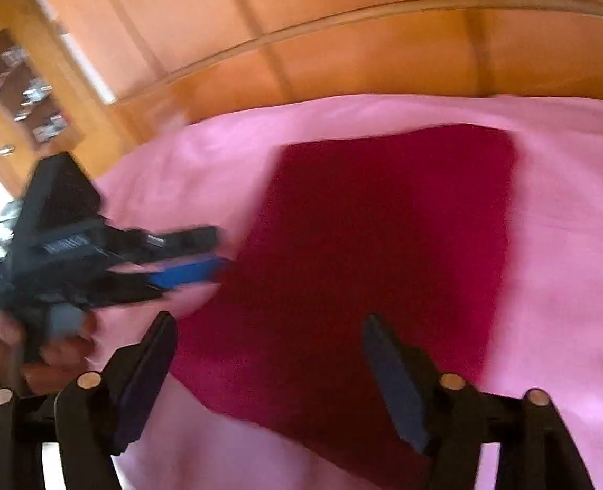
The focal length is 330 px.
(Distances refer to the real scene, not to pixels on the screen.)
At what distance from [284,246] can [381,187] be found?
11.4 cm

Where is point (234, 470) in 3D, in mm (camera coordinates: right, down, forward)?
(-41, 156, 183)

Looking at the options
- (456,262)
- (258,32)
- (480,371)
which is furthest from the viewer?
(258,32)

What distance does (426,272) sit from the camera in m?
0.238

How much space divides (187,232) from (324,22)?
49.6 centimetres

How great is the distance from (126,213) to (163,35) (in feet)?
1.585

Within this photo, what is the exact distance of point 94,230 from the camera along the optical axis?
0.145 m

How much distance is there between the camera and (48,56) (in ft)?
4.796

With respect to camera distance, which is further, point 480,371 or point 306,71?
point 306,71

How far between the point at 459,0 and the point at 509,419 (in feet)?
1.684

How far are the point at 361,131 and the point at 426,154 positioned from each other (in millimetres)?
108

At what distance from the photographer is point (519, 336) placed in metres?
0.174

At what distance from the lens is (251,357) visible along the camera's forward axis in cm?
24.7

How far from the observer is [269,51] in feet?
1.895

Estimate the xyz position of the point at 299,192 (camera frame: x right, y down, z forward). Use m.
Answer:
(-0.001, -0.060, 0.368)

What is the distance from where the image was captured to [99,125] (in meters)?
1.798

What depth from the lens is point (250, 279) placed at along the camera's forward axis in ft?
1.005

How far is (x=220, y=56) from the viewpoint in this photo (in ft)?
2.071

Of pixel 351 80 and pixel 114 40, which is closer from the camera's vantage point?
pixel 351 80

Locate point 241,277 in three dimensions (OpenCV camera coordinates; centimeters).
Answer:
(-5.8, 3.2, 31.4)

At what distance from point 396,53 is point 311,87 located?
202 millimetres

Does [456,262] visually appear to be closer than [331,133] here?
Yes

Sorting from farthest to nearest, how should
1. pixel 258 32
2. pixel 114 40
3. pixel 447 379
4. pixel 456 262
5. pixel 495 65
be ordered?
pixel 114 40
pixel 258 32
pixel 495 65
pixel 456 262
pixel 447 379
